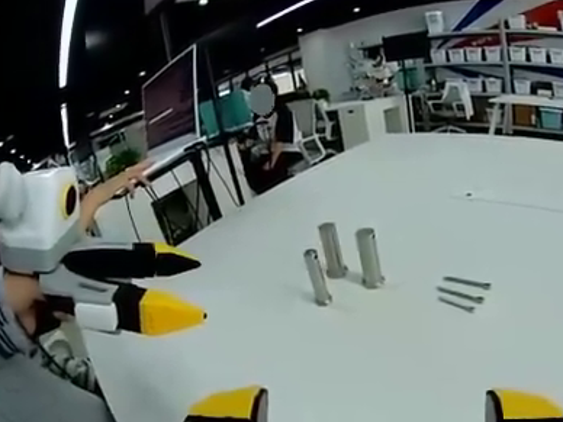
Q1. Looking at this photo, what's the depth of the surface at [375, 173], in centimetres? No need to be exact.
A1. 70cm

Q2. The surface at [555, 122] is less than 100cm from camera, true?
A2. No

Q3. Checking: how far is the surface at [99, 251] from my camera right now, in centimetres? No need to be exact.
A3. 23cm

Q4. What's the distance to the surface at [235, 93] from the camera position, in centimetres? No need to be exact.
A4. 185cm

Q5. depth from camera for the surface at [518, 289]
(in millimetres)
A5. 232mm

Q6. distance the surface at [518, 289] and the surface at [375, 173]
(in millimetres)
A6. 494mm

